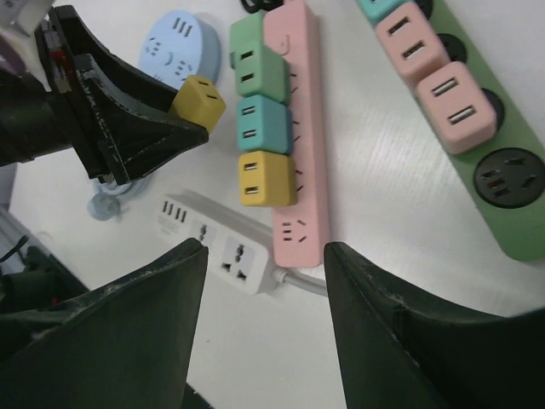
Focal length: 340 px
line length the green power strip at <517, 229> to the yellow USB plug at <199, 104> - 241 mm.
the yellow USB plug at <199, 104> span across - 43 mm.
the pink power strip at <292, 27> depth (from camera) - 285 mm.
